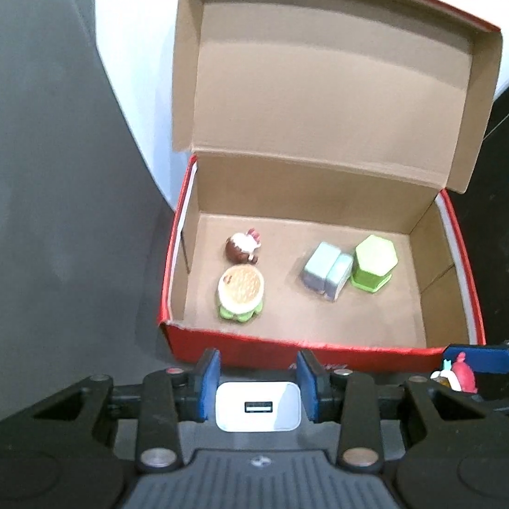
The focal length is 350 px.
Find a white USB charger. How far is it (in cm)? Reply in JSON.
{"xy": [258, 405], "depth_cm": 14.1}
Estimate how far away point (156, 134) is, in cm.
46.1
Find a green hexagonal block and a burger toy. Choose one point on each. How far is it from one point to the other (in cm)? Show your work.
Green hexagonal block: at (373, 263), depth ≈ 39.3 cm
Burger toy: at (241, 292), depth ≈ 38.4 cm
Offset across the image ≈ 15.7 cm
Depth offset = 39.3 − 38.4 = 0.9 cm
Total distance = √(offset across the image² + depth offset²) = √(15.7² + 0.9²) = 15.7 cm
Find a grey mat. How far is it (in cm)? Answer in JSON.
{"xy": [17, 197], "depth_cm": 19.2}
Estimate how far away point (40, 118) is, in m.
0.194
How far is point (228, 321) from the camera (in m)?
0.395
